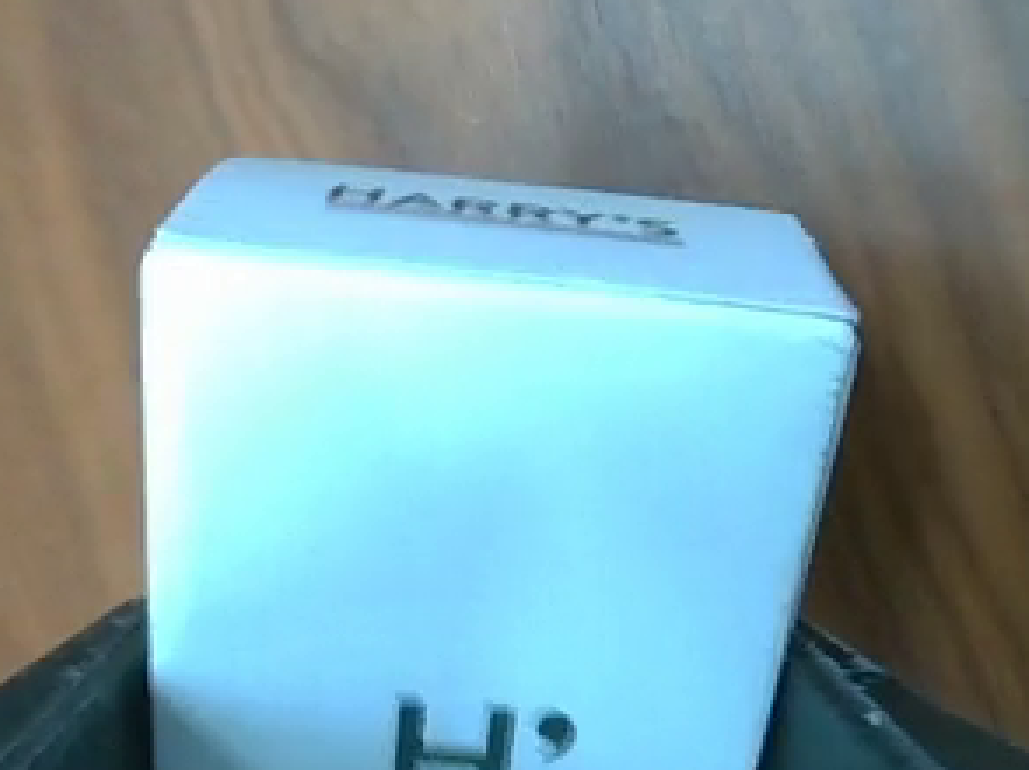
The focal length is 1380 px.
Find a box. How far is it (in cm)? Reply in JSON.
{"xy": [495, 439], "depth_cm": 11.0}
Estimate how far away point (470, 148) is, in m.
0.179
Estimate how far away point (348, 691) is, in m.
0.120
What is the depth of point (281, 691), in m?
0.120
